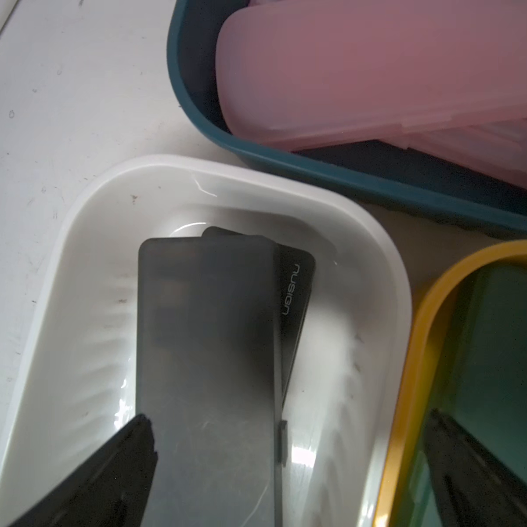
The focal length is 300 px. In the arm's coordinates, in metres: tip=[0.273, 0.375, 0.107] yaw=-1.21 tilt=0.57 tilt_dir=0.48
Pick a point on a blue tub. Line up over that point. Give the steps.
Blue tub: at (459, 210)
Where the gripper would land: (299, 363)
Error right in the picture ~ 0.069 m
Error up in the picture ~ 0.073 m
Picture right, in the arm's axes = (cos(yaw), sin(yaw)) = (cos(-1.21), sin(-1.21)) = (0.353, -0.936)
Picture up, in the arm's axes = (-sin(yaw), cos(yaw)) = (0.936, 0.353)
Move = error right * picture right + error up * picture up = 0.069 * (0.353, -0.936) + 0.073 * (0.936, 0.353) = (0.093, -0.039) m
Goal = tip + move = (0.273, 0.375) + (0.093, -0.039) = (0.366, 0.336) m
Length of the move = sqrt(0.093**2 + (-0.039)**2) = 0.101 m
Already lined up (within 0.02 m)? 0.101 >= 0.02, so no
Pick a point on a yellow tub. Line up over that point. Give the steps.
Yellow tub: at (420, 319)
Where the gripper would land: (299, 363)
Error right in the picture ~ 0.052 m
Error up in the picture ~ 0.031 m
Picture right, in the arm's axes = (cos(yaw), sin(yaw)) = (cos(-1.21), sin(-1.21)) = (0.353, -0.936)
Picture up, in the arm's axes = (-sin(yaw), cos(yaw)) = (0.936, 0.353)
Move = error right * picture right + error up * picture up = 0.052 * (0.353, -0.936) + 0.031 * (0.936, 0.353) = (0.047, -0.038) m
Goal = tip + move = (0.273, 0.375) + (0.047, -0.038) = (0.320, 0.337) m
Length of the move = sqrt(0.047**2 + (-0.038)**2) = 0.060 m
Already lined up (within 0.02 m)? 0.060 >= 0.02, so no
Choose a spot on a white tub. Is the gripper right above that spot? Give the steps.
White tub: at (230, 172)
Where the gripper would land: (299, 363)
Error right in the picture ~ -0.030 m
Error up in the picture ~ 0.091 m
Picture right, in the arm's axes = (cos(yaw), sin(yaw)) = (cos(-1.21), sin(-1.21)) = (0.353, -0.936)
Picture up, in the arm's axes = (-sin(yaw), cos(yaw)) = (0.936, 0.353)
Move = error right * picture right + error up * picture up = -0.030 * (0.353, -0.936) + 0.091 * (0.936, 0.353) = (0.075, 0.060) m
Goal = tip + move = (0.273, 0.375) + (0.075, 0.060) = (0.348, 0.435) m
Length of the move = sqrt(0.075**2 + 0.060**2) = 0.096 m
Lined up (within 0.02 m)? 0.096 >= 0.02, so no
